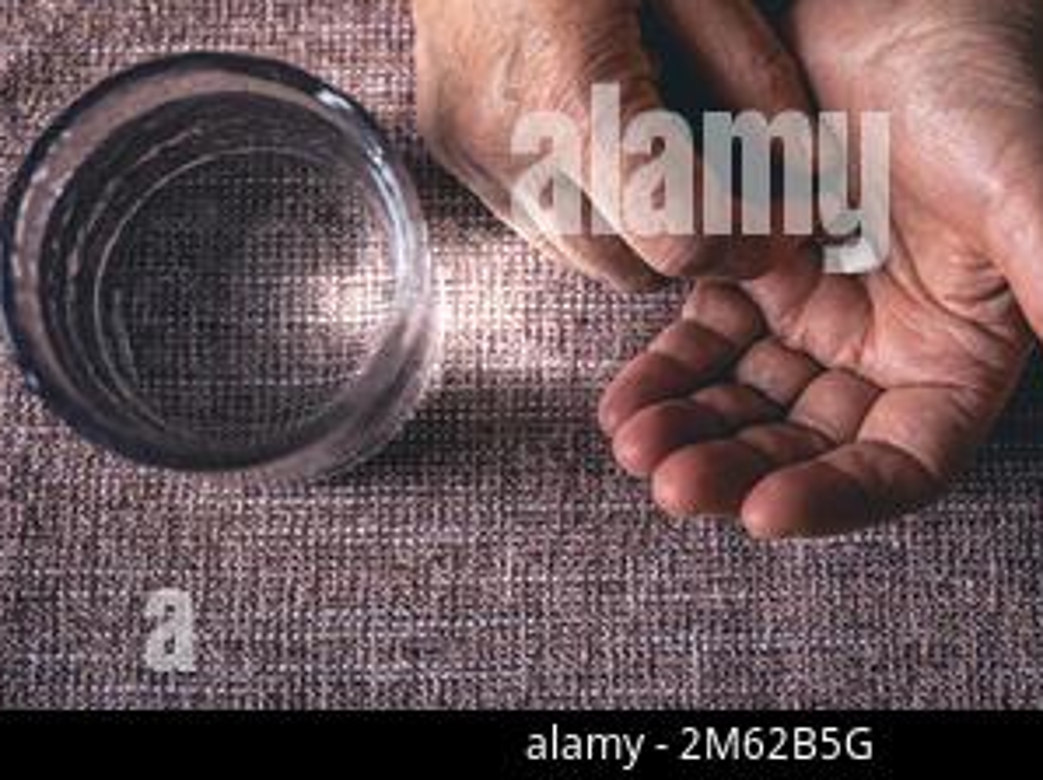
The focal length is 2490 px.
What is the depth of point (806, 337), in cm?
46.2
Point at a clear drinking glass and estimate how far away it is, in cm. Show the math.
Position in the image: (218, 271)
Edge pixels: (33, 148), (414, 403)
Apparent size = √((414 - 33)² + (403 - 148)²) = 458 px
Physical size ≈ 8.5 cm
Distance = focal length · physical size / apparent size = 2490 · 8.5 / 458 = 46.2 cm
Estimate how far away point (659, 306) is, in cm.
47.0
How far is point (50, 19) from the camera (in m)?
0.478
